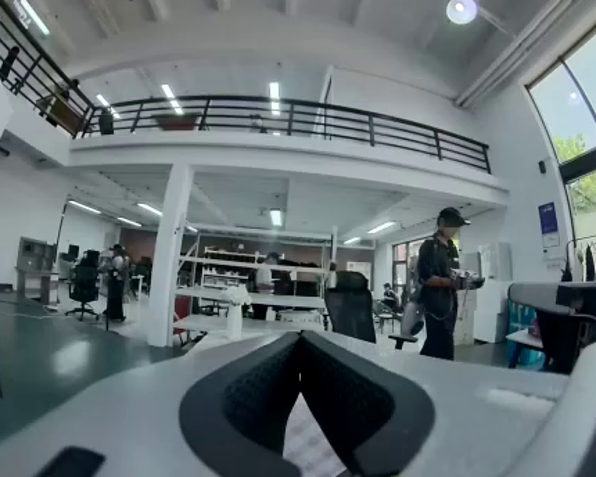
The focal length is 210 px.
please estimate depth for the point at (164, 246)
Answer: Approximately 2304 mm.
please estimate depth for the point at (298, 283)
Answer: Approximately 3235 mm.
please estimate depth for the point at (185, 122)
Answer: Approximately 2815 mm.
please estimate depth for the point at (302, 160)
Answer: Approximately 2585 mm.
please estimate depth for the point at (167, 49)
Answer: Approximately 2899 mm.
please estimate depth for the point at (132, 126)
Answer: Approximately 2716 mm.
